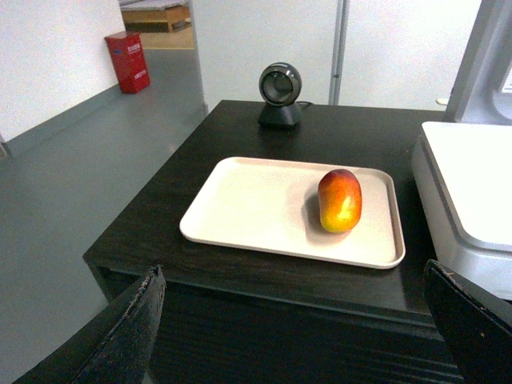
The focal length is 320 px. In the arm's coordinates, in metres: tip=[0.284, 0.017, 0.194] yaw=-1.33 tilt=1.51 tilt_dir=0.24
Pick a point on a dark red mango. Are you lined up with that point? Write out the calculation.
Dark red mango: at (340, 201)
Where the gripper would land if it went straight down: below the picture
Error right in the picture ≈ 0.091 m
Error up in the picture ≈ 0.278 m
Picture right, in the arm's axes = (cos(yaw), sin(yaw)) = (cos(-1.33), sin(-1.33)) = (0.238, -0.971)
Picture up, in the arm's axes = (-sin(yaw), cos(yaw)) = (0.971, 0.238)
Move = error right * picture right + error up * picture up = 0.091 * (0.238, -0.971) + 0.278 * (0.971, 0.238) = (0.292, -0.022) m
Goal = tip + move = (0.284, 0.017) + (0.292, -0.022) = (0.576, -0.005) m
Length of the move = sqrt(0.292^2 + (-0.022)^2) = 0.293 m
Lined up (within 0.02 m)? 0.293 >= 0.02, so no
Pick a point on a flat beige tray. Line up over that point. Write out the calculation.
Flat beige tray: at (256, 208)
Where the gripper would land if it went straight down: below the picture
Error right in the picture ≈ -0.022 m
Error up in the picture ≈ 0.334 m
Picture right, in the arm's axes = (cos(yaw), sin(yaw)) = (cos(-1.33), sin(-1.33)) = (0.238, -0.971)
Picture up, in the arm's axes = (-sin(yaw), cos(yaw)) = (0.971, 0.238)
Move = error right * picture right + error up * picture up = -0.022 * (0.238, -0.971) + 0.334 * (0.971, 0.238) = (0.319, 0.101) m
Goal = tip + move = (0.284, 0.017) + (0.319, 0.101) = (0.603, 0.118) m
Length of the move = sqrt(0.319^2 + 0.101^2) = 0.335 m
Lined up to begin with (within 0.02 m)? 0.335 >= 0.02, so no
